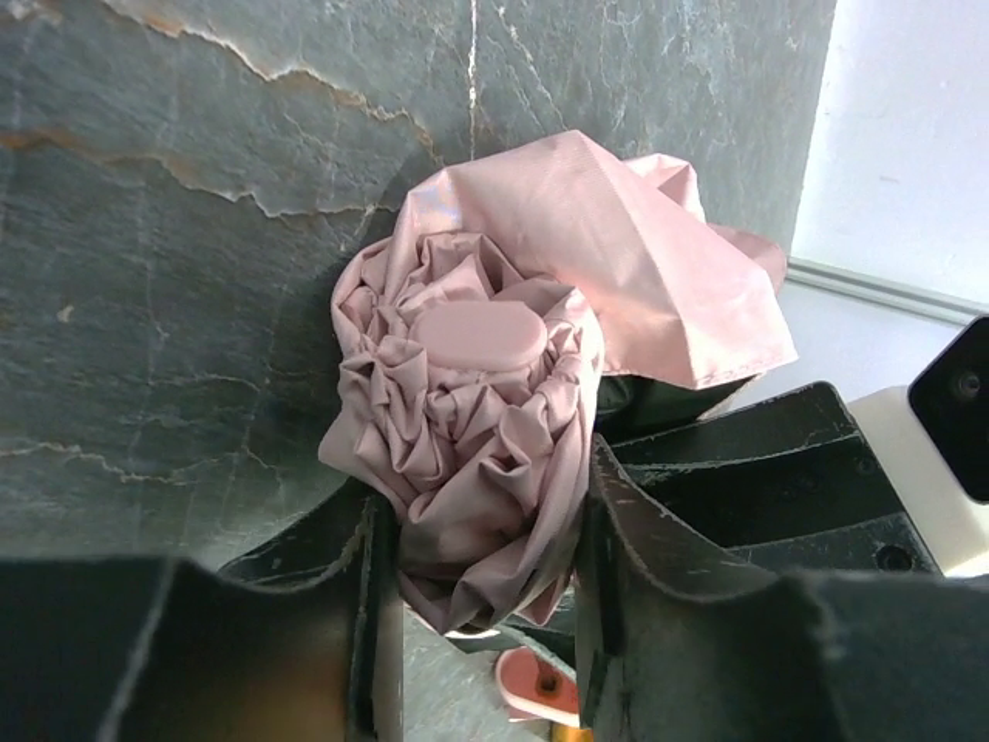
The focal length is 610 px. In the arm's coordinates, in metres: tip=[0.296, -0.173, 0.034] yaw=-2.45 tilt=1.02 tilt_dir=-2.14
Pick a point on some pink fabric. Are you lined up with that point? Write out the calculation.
Pink fabric: pixel (598, 240)
Going straight down, the gripper lands at: (405, 413)
Offset right in the picture ≈ 0.024 m
Offset up in the picture ≈ 0.051 m
Picture right, in the arm's axes = (cos(yaw), sin(yaw)) = (cos(-2.45), sin(-2.45)) = (-0.770, -0.638)
Picture up, in the arm's axes = (-sin(yaw), cos(yaw)) = (0.638, -0.770)
Move = offset right × picture right + offset up × picture up = 0.024 × (-0.770, -0.638) + 0.051 × (0.638, -0.770) = (0.014, -0.055) m
Goal = tip + move = (0.296, -0.173) + (0.014, -0.055) = (0.310, -0.228) m
Distance to move = √(0.014² + (-0.055)²) = 0.057 m
Lined up (within 0.02 m)? 0.057 ≥ 0.02, so no
